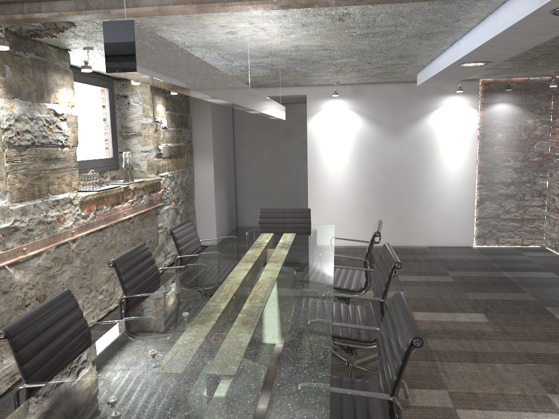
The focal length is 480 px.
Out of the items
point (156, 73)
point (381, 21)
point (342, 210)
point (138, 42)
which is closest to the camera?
point (138, 42)

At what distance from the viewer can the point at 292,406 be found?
1.39m

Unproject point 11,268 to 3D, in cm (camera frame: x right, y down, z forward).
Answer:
(-164, 36, 296)

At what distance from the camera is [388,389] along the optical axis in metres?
1.60

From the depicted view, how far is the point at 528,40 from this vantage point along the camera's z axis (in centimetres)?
285

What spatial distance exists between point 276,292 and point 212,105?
464 cm

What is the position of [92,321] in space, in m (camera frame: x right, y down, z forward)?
(-1.50, 0.90, 3.89)

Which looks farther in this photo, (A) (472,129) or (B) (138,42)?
(A) (472,129)

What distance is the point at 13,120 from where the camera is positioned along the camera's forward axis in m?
2.94

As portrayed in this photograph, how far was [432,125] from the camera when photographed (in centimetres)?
623

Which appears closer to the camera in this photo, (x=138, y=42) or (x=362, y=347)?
(x=138, y=42)

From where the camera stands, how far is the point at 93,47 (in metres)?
3.50

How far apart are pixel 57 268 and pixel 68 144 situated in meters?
0.91

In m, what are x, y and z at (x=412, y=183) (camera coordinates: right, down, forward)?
(1.75, -0.35, 6.36)

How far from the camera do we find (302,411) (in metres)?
1.37

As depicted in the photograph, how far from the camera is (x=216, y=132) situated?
681 cm

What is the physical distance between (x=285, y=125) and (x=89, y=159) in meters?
3.80

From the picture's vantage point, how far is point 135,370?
1.63 metres

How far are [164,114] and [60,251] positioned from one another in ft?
8.34

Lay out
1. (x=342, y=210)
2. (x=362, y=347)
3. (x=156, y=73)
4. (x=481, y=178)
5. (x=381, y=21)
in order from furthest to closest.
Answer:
(x=342, y=210), (x=481, y=178), (x=381, y=21), (x=362, y=347), (x=156, y=73)

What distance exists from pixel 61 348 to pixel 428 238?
5345mm

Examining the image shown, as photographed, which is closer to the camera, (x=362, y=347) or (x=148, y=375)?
(x=148, y=375)

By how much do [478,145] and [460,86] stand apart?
2.63 ft
